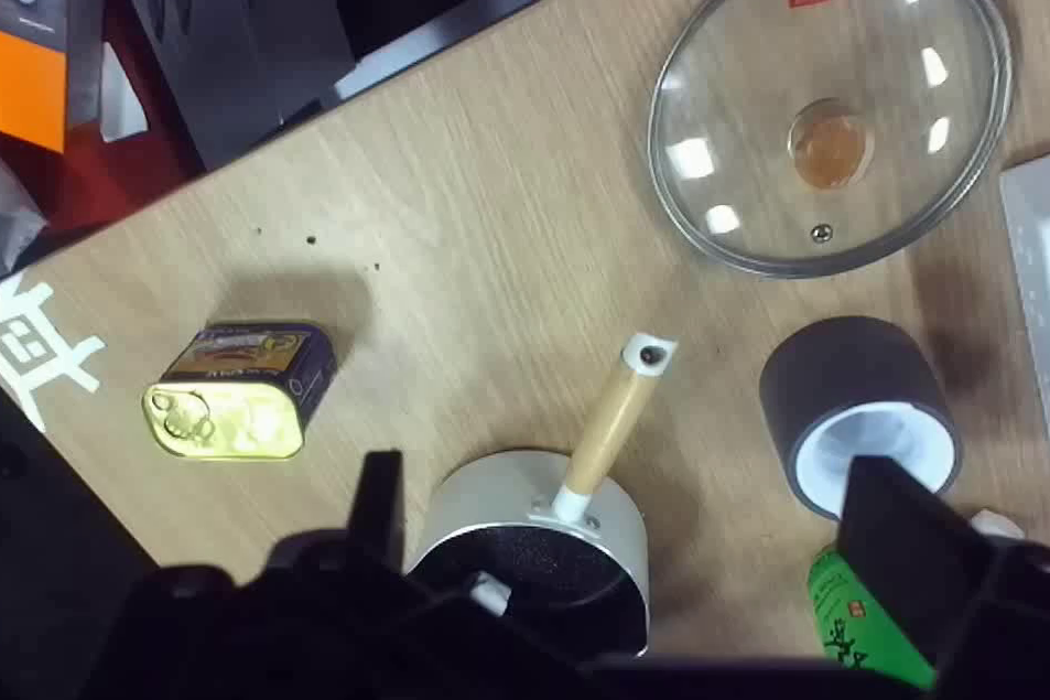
the pull-tab can est. width: 0.107m
distance from camera to the tabletop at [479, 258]: 0.490m
the pull-tab can depth (from camera): 0.475m
